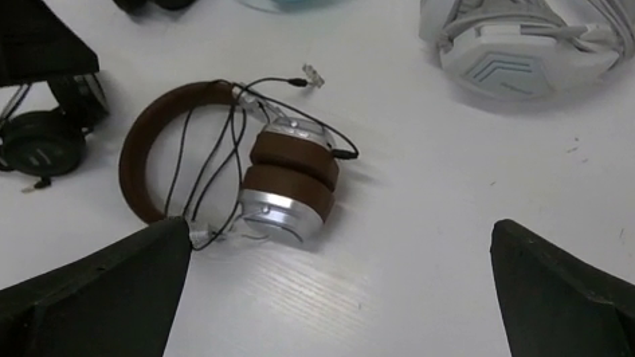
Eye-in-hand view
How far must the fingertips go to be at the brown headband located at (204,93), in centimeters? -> ~39.4 cm
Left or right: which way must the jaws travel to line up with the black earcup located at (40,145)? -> left
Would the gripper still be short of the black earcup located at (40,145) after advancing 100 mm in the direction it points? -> yes
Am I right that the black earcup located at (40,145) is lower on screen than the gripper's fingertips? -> no
